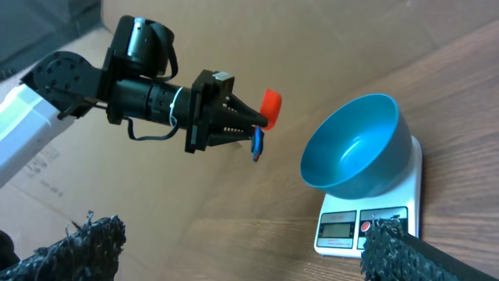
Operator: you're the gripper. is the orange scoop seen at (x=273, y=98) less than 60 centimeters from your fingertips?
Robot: yes
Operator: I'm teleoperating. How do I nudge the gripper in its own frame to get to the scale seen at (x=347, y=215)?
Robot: right by 14.7 centimeters, then down by 18.7 centimeters, then forward by 22.3 centimeters
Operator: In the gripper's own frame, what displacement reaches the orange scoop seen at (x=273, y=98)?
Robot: right by 3.6 centimeters, then down by 2.8 centimeters, then forward by 29.0 centimeters
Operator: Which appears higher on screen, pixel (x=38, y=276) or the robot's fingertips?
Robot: the robot's fingertips
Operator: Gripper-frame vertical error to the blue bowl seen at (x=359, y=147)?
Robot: down by 11.4 centimeters
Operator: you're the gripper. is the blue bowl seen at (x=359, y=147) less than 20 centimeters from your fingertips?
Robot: no
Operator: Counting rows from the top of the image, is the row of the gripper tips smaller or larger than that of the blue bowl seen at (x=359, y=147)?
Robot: larger
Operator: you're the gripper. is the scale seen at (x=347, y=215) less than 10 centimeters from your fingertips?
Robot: no
